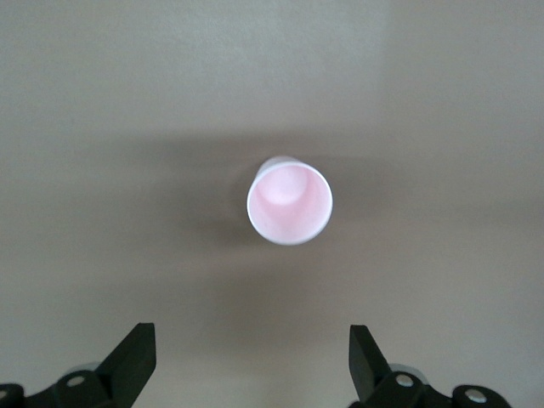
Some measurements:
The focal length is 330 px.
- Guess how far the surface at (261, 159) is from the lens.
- about 358 millimetres
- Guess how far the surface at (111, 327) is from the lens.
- about 412 millimetres
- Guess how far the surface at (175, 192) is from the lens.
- about 362 millimetres
